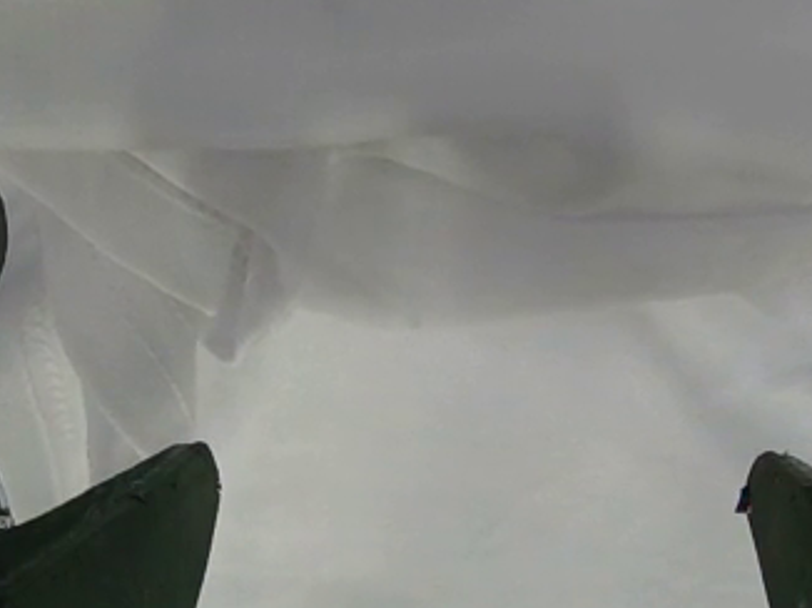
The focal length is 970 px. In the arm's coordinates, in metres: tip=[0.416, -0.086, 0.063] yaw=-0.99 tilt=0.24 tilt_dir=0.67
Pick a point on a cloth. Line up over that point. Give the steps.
Cloth: pixel (511, 130)
Spot straight below the gripper: (493, 288)
Offset right in the picture ≈ 0.003 m
Offset up in the picture ≈ 0.033 m
Picture right, in the arm's axes = (cos(yaw), sin(yaw)) = (cos(-0.99), sin(-0.99)) = (0.549, -0.836)
Picture up, in the arm's axes = (-sin(yaw), cos(yaw)) = (0.836, 0.549)
Move = offset right × picture right + offset up × picture up = 0.003 × (0.549, -0.836) + 0.033 × (0.836, 0.549) = (0.029, 0.016) m
Goal = tip + move = (0.416, -0.086) + (0.029, 0.016) = (0.445, -0.070) m
Distance to move = √(0.029² + 0.016²) = 0.033 m
Lined up before moving (within 0.02 m)? 0.033 ≥ 0.02, so no
